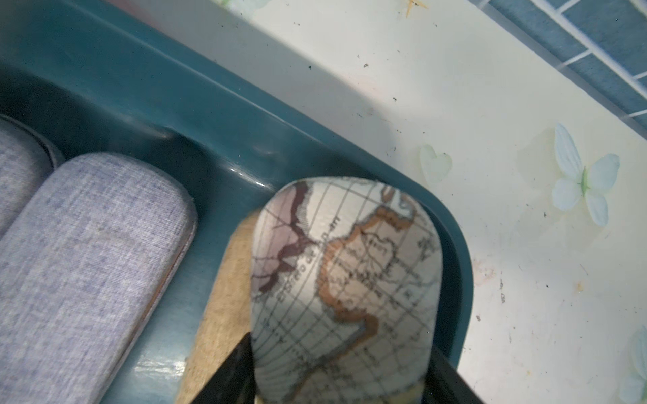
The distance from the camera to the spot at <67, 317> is 100 millimetres.
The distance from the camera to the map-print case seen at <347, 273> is 62 millimetres.
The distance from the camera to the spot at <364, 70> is 191 millimetres.
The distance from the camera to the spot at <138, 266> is 109 millimetres.
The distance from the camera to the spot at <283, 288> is 64 millimetres.
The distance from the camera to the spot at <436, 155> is 204 millimetres.
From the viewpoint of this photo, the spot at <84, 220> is 104 millimetres away.
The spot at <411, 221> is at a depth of 64 millimetres.
